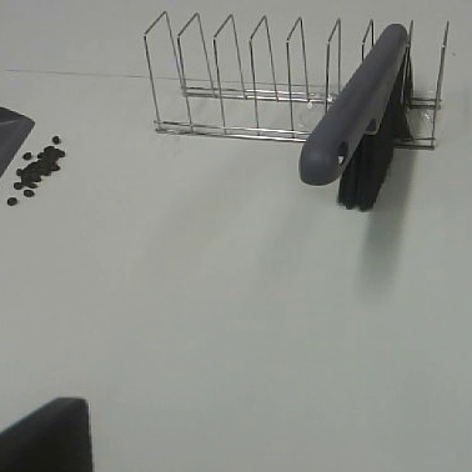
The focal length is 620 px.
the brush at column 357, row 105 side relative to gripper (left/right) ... right
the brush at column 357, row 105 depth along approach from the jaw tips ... 384 mm
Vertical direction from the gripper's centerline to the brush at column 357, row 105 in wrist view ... up
